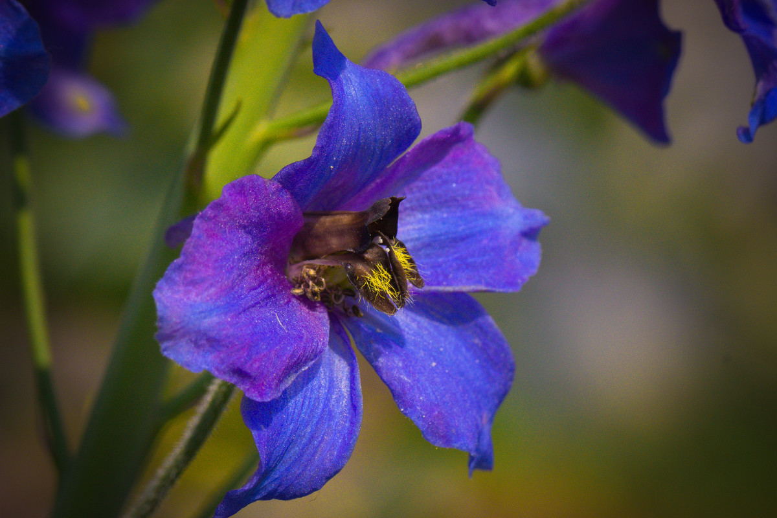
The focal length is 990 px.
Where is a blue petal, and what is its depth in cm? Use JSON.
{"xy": [241, 293], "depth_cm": 8.4}
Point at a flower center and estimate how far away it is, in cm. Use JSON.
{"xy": [353, 259], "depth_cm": 9.5}
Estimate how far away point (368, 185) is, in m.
0.097
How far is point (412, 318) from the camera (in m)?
0.099
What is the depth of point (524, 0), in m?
0.132
